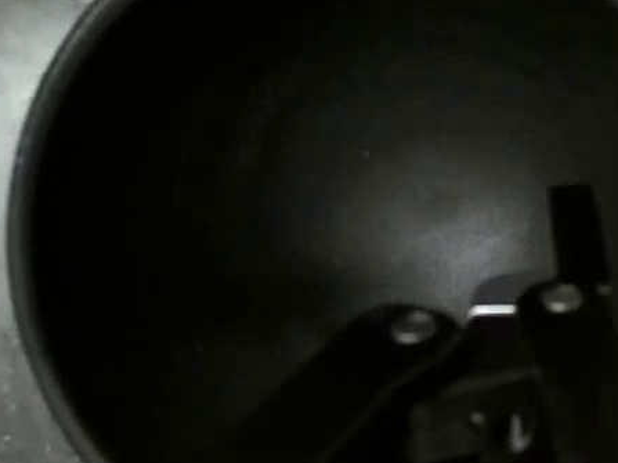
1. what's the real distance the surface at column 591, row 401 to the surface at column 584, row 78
Just about 96 millimeters.
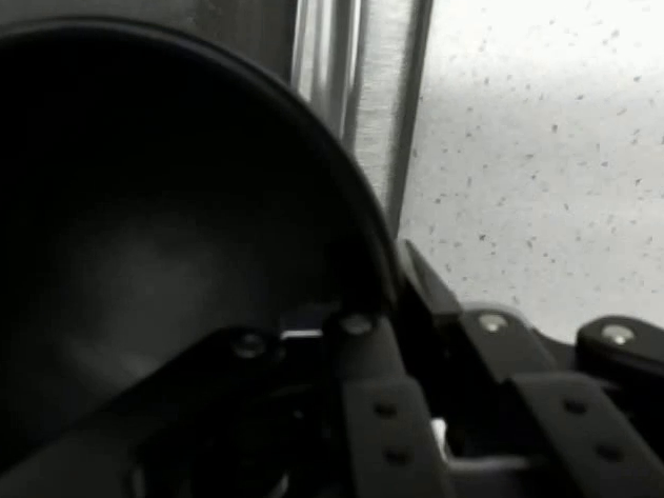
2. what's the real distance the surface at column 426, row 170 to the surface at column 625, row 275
Just about 107 millimeters.
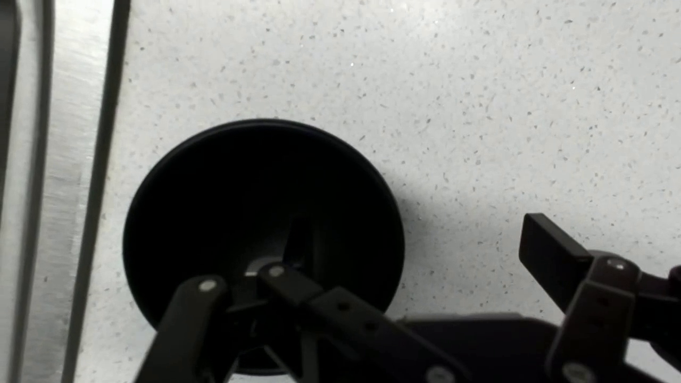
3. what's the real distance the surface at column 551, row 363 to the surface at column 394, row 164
Just about 167 millimeters.
